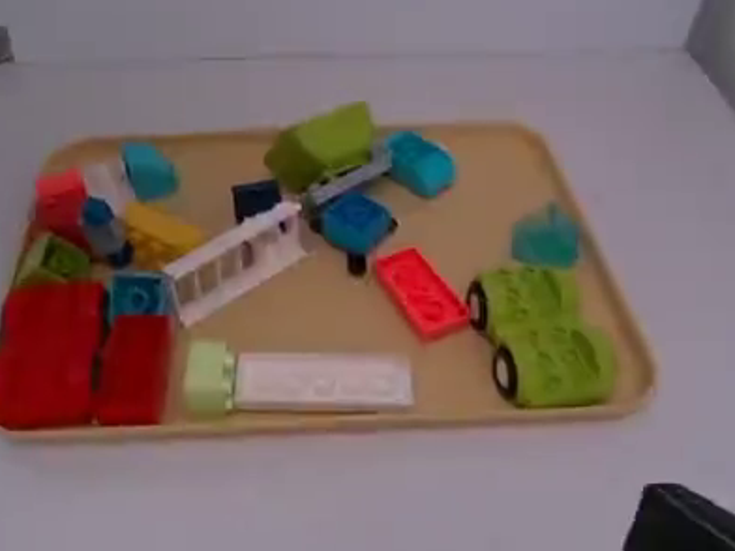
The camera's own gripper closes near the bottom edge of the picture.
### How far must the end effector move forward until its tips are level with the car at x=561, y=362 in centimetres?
26.6

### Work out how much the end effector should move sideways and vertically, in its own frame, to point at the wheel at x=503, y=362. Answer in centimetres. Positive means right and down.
(12.3, 15.6)

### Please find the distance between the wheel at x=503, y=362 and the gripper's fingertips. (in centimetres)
33.6

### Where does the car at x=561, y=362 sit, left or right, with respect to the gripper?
right

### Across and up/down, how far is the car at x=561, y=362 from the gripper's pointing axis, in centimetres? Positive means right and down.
(15.2, 15.2)

